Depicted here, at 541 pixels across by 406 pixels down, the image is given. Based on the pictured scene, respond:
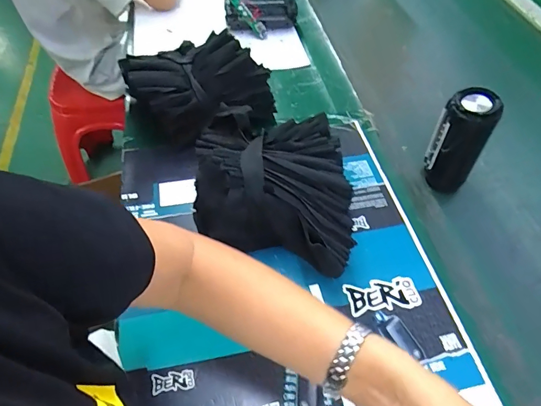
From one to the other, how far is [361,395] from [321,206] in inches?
7.81

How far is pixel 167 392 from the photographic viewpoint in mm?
395

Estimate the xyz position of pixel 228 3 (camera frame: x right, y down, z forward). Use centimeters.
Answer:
(-7.5, -36.0, 71.2)

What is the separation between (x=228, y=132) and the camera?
509 mm

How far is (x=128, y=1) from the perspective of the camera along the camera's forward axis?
759mm

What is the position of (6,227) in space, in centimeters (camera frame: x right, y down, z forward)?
(-13.6, 1.2, 20.2)

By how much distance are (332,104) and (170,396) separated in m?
0.49

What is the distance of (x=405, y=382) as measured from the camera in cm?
27.6

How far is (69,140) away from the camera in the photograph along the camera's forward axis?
3.548 feet

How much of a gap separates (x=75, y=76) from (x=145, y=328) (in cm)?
76.5

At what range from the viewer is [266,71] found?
56.5 cm

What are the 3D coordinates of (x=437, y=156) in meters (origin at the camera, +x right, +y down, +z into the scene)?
(0.228, -0.064, 0.536)

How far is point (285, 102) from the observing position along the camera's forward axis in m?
0.66

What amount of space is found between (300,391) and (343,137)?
0.38 meters

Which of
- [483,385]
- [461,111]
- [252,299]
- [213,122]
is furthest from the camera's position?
[213,122]

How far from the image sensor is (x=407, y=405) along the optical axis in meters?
0.27

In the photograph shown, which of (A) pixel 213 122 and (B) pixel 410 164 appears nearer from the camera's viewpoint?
(A) pixel 213 122

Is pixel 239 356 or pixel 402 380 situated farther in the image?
pixel 239 356

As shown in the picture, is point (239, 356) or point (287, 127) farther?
point (287, 127)

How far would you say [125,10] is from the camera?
794mm

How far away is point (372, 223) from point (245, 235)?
0.583 ft

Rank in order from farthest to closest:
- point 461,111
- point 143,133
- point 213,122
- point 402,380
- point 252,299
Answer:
point 143,133
point 213,122
point 461,111
point 252,299
point 402,380

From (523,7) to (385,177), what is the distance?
58.1 cm
